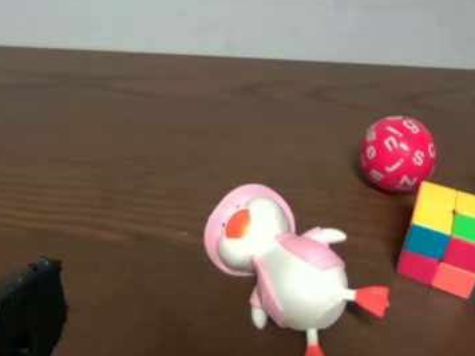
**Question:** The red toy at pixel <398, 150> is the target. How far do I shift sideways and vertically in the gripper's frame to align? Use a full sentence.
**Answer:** The alignment correction needed for the red toy at pixel <398, 150> in the tool frame is 10.5 centimeters right and 9.4 centimeters down.

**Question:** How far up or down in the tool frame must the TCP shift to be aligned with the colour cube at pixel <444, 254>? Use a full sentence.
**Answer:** The gripper's vertical error to the colour cube at pixel <444, 254>, expressed in its own frame, is 12.2 centimeters down.

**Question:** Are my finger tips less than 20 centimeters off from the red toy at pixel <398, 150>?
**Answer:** No

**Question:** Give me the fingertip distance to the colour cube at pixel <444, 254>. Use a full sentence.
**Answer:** The separation between the fingertips and the colour cube at pixel <444, 254> measures 22.1 centimeters.

